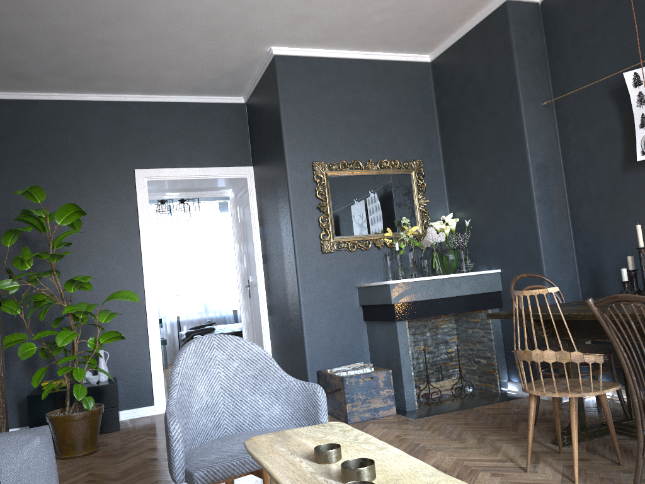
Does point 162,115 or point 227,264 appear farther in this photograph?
point 227,264

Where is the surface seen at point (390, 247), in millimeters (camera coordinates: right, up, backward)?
(587, 31, -4800)

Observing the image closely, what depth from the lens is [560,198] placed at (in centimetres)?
412

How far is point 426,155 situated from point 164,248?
19.6 feet

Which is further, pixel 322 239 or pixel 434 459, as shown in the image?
pixel 322 239

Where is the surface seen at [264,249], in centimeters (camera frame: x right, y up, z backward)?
(-57, 1, -547)

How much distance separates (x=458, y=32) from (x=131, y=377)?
4.17 m

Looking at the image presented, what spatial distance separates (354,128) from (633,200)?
88.6 inches

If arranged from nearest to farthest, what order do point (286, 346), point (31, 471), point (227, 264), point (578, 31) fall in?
point (31, 471) < point (578, 31) < point (286, 346) < point (227, 264)

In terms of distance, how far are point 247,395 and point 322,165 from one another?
2711 millimetres

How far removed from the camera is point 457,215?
16.3 ft

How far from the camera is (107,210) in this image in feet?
16.9

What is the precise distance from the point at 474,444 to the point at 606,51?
269 centimetres

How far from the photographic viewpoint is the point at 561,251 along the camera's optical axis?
407cm

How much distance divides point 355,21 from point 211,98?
1.87 meters

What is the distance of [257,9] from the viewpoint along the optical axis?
4.00 meters

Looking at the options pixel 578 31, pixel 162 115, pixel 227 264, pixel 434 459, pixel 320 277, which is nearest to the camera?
pixel 434 459

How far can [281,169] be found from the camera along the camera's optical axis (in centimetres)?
470

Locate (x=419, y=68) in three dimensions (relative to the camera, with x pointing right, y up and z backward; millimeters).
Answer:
(894, 1677, -5133)

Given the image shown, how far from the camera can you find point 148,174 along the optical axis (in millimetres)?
5284

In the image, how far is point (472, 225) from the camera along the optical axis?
4756 mm

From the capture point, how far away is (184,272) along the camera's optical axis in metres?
9.75

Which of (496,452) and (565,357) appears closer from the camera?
(565,357)
